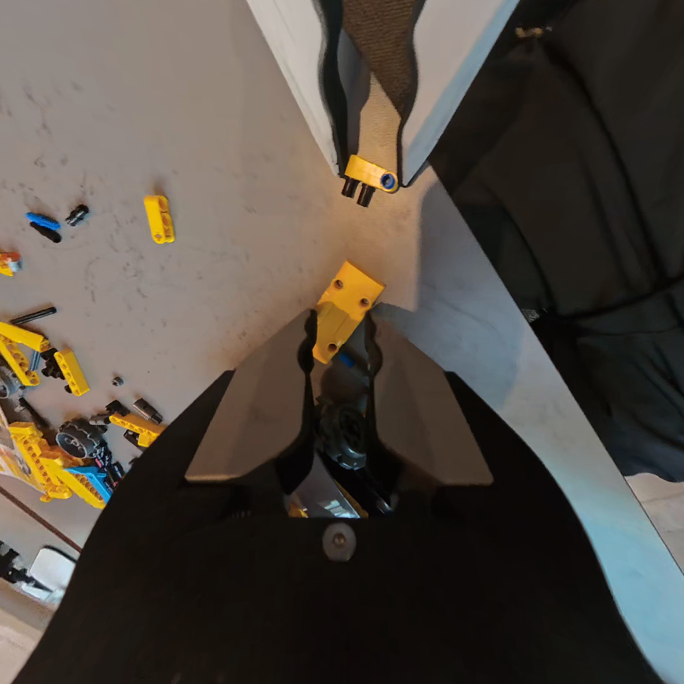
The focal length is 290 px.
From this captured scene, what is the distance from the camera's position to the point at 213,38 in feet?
0.392

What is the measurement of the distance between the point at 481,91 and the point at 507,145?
0.232 ft

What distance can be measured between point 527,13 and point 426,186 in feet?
0.894

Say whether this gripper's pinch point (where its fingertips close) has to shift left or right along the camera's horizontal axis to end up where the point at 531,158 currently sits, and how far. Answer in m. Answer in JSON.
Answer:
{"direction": "right", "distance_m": 0.136}

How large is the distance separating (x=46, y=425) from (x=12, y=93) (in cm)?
26.4

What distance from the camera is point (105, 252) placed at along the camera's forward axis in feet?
0.575

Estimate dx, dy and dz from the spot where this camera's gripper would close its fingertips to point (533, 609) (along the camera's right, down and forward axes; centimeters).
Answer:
(2.9, 5.5, -11.0)

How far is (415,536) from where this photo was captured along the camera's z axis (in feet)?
0.166

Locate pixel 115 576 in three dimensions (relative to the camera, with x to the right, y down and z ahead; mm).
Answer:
(-39, 40, 49)

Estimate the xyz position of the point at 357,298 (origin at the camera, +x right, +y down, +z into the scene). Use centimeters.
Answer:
(0.8, -2.2, 14.6)

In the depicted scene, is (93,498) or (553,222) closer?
(553,222)

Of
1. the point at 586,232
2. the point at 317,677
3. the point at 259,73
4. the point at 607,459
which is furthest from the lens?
the point at 586,232

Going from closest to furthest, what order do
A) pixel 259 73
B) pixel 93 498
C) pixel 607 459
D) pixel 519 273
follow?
pixel 259 73, pixel 607 459, pixel 519 273, pixel 93 498

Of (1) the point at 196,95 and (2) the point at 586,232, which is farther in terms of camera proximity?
(2) the point at 586,232

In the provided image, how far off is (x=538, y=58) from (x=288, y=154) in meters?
0.219

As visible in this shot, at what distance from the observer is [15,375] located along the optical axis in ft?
0.780

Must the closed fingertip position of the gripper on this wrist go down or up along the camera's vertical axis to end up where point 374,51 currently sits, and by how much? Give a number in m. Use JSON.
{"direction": "up", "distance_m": 0.097}

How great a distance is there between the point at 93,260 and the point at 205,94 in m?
0.123

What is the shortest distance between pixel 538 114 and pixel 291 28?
0.205m

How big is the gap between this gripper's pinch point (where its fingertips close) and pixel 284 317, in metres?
0.037

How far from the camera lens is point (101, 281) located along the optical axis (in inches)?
7.30

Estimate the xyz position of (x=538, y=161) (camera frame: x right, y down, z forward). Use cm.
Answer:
(13.9, -12.8, 20.3)

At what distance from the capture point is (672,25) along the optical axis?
15.9 centimetres

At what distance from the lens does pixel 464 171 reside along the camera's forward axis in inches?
9.24

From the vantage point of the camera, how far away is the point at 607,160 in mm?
185

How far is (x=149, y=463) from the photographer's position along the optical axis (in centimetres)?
6.6
